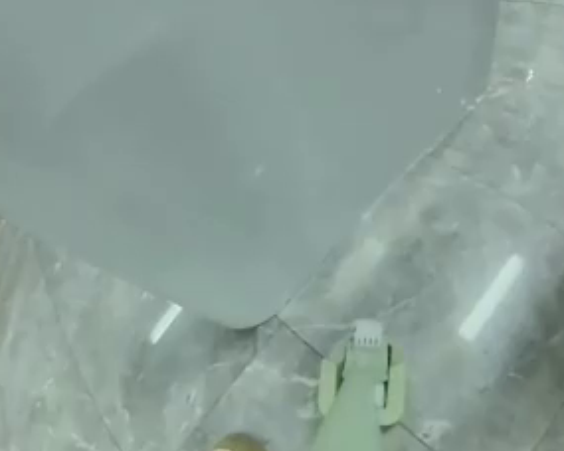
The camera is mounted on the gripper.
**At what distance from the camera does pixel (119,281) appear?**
I'd estimate 25.3 inches.

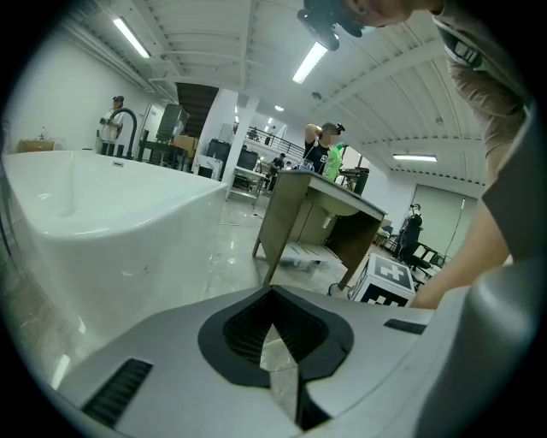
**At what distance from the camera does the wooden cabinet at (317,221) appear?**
I'd estimate 44.0 inches.

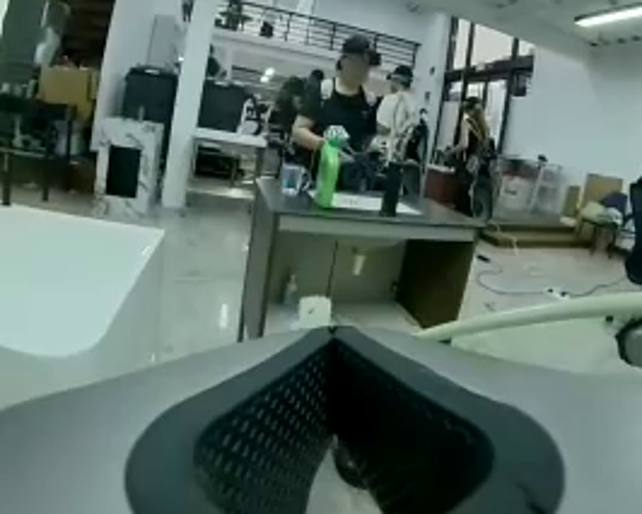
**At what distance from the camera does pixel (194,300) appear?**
I'd estimate 49.8 inches.

